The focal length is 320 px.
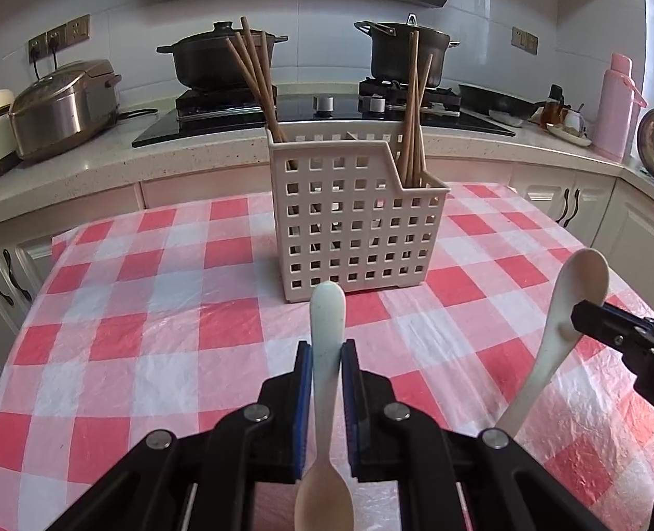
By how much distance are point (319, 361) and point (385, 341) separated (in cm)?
14.9

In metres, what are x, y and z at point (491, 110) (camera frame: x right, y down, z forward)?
(0.507, -0.481, 0.811)

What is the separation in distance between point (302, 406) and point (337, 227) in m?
0.187

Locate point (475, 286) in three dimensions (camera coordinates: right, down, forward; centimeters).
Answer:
(16.0, 2.2, 32.0)

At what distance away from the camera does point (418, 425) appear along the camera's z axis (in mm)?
73

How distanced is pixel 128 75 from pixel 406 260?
101.6 cm

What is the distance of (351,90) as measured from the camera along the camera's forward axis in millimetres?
944

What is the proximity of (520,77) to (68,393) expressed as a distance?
1.673 m

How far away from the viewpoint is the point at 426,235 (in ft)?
0.935

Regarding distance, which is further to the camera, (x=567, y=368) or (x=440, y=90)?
(x=440, y=90)

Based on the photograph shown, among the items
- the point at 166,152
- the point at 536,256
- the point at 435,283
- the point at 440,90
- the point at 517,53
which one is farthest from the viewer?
the point at 517,53

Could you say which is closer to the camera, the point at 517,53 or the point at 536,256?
the point at 536,256

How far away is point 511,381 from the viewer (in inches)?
8.68

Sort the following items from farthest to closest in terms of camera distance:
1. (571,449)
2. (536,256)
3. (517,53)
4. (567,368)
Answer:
1. (517,53)
2. (536,256)
3. (567,368)
4. (571,449)

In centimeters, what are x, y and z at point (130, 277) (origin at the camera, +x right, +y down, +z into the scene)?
(-22.6, 1.3, 32.0)

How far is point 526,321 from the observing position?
276 mm

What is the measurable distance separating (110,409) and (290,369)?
5.96 inches

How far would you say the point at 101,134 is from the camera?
61.0 cm

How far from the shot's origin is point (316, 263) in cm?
27.4

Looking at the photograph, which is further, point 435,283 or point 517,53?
point 517,53

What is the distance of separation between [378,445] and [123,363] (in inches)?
9.65

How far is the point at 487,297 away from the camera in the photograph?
1.002 ft

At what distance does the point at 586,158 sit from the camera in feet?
2.022
